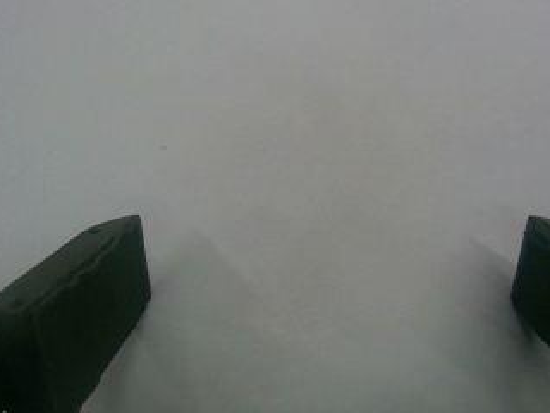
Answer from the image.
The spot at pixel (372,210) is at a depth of 4.2 inches.
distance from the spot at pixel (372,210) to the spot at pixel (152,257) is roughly 2.5 inches
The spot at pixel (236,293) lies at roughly 3.9 inches from the camera.
